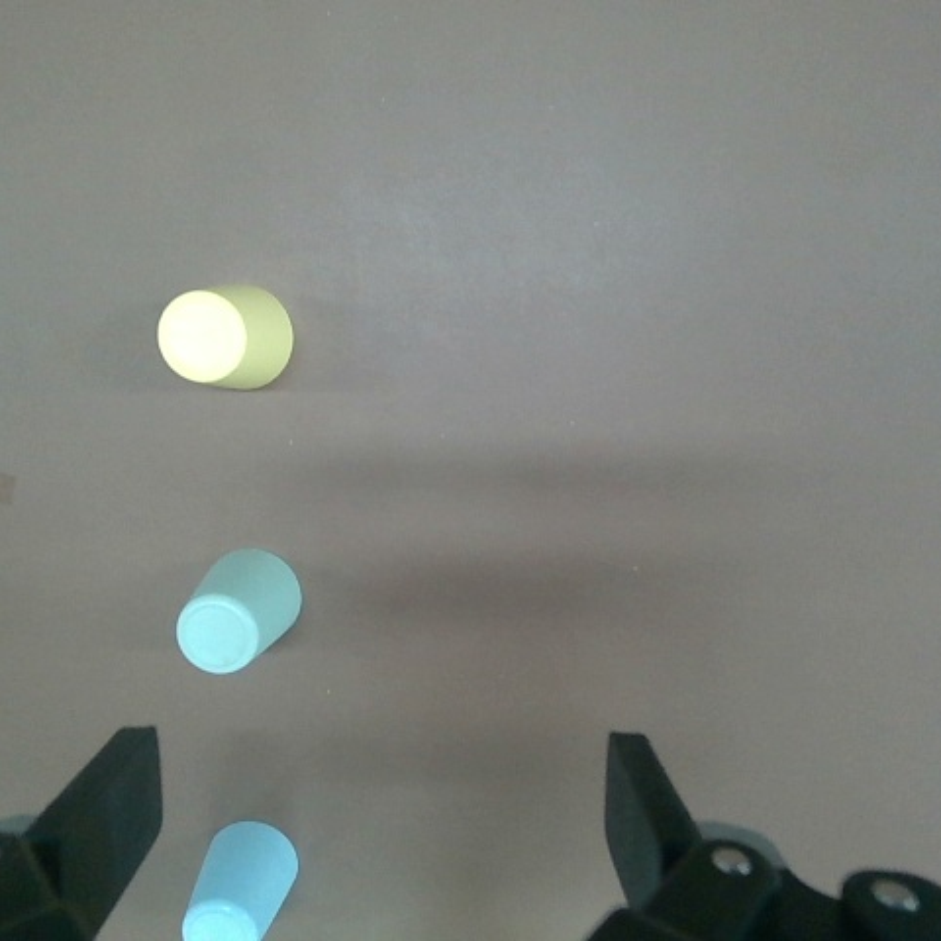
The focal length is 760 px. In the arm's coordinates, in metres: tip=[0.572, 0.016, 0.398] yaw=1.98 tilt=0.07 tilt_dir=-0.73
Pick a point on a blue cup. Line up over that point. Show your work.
Blue cup: at (247, 598)
Where the gripper would land: (458, 474)
Gap right in the picture ≈ -0.138 m
Gap up in the picture ≈ -0.072 m
Picture right, in the arm's axes = (cos(yaw), sin(yaw)) = (cos(1.98), sin(1.98)) = (-0.398, 0.917)
Picture up, in the arm's axes = (-sin(yaw), cos(yaw)) = (-0.917, -0.398)
Move = gap right × picture right + gap up × picture up = -0.138 × (-0.398, 0.917) + (-0.072) × (-0.917, -0.398) = (0.121, -0.098) m
Goal = tip + move = (0.572, 0.016) + (0.121, -0.098) = (0.693, -0.082) m
Distance to move = √(0.121² + (-0.098)²) = 0.156 m
Already lined up (within 0.02 m)? 0.156 ≥ 0.02, so no
